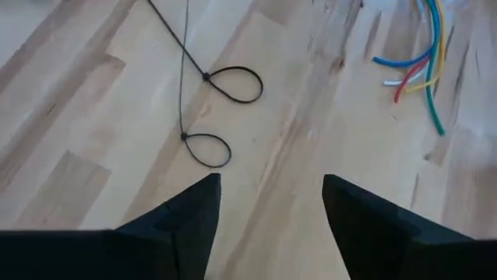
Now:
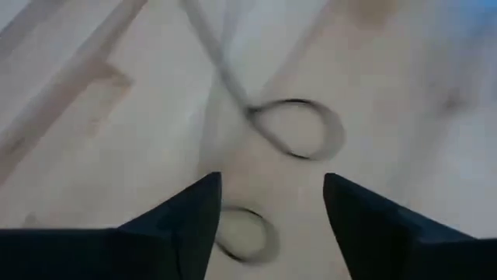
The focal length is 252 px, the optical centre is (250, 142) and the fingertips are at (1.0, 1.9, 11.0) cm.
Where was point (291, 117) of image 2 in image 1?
[233, 77]
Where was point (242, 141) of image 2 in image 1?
[204, 94]
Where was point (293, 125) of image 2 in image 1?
[235, 83]
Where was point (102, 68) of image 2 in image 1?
[103, 57]
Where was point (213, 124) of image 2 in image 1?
[184, 85]
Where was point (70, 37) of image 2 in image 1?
[79, 37]
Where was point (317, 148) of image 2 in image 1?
[252, 96]
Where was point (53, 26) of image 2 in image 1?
[67, 30]
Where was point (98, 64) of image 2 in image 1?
[100, 54]
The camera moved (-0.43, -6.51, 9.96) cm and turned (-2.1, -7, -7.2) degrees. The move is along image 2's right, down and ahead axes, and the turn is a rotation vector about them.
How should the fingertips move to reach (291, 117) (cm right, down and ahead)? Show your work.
In image 1: (233, 77)
Lens distortion: small
With the camera's turn undone = (233, 77) rotated by (2.1, 7, 7.2) degrees = (273, 67)
Disparity in y = 67 - 117 = -50 px
Pixels from centre = 67 - 142 = -75 px
Depth = (focal length * move down - pixels from centre * move ahead) / disparity = (252 * (-6.51) - (-75) * 9.96) / (-50) = (-1640.52 - (-747)) / (-50) = -893.52 / (-50) = 17.9 cm
Right of the camera = (x - centre x) * depth / focal length = (291 - 250) * 17.9 / 252 = 2.9 cm
Down from the camera = (y - centre y) * depth / focal length = (117 - 142) * 17.9 / 252 = -1.8 cm
From the fingertips = (right, down, depth) - fingertips = (2.9, -1.8, 17.9) - (1.0, 1.9, 11.0) = (1.9, -3.7, 6.9) cm
Would closing now pinch that exact spot? no
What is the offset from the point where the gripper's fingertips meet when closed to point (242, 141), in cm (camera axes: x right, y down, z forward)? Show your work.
In image 1: (204, 94)
Lens distortion: small
With the camera's turn undone = (204, 94) rotated by (2.1, 7, 7.2) degrees = (242, 82)
Disparity in y = 82 - 141 = -59 px
Pixels from centre = 82 - 142 = -60 px
Depth = (focal length * move down - pixels from centre * move ahead) / disparity = (252 * (-6.51) - (-60) * 9.96) / (-59) = (-1640.52 - (-597.6)) / (-59) = -1042.92 / (-59) = 17.7 cm
Right of the camera = (x - centre x) * depth / focal length = (242 - 250) * 17.7 / 252 = -0.6 cm
Down from the camera = (y - centre y) * depth / focal length = (141 - 142) * 17.7 / 252 = -0.1 cm
From the fingertips = (right, down, depth) - fingertips = (-0.6, -0.1, 17.7) - (1.0, 1.9, 11.0) = (-1.6, -2.0, 6.7) cm
Would closing now pinch that exact spot? no
